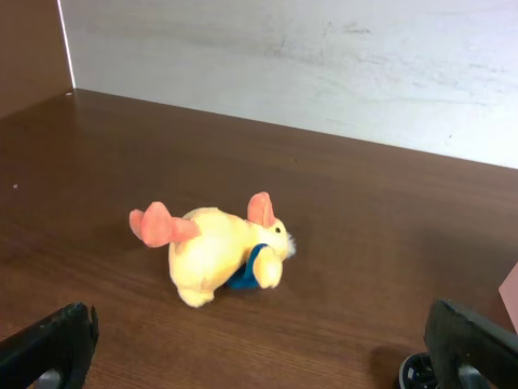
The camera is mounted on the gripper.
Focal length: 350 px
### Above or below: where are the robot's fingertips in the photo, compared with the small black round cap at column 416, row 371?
above

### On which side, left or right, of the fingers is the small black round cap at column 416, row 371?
right

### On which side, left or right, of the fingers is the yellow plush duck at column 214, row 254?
left

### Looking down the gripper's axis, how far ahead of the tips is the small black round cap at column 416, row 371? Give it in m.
approximately 0.091m

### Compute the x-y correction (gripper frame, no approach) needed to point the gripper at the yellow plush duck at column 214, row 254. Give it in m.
0.039m left, 0.089m down

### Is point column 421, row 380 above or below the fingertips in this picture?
below

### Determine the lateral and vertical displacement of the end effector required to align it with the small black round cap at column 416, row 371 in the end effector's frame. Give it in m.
0.104m right, 0.141m down

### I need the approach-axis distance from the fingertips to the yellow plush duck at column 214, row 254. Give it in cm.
approximately 15.3cm

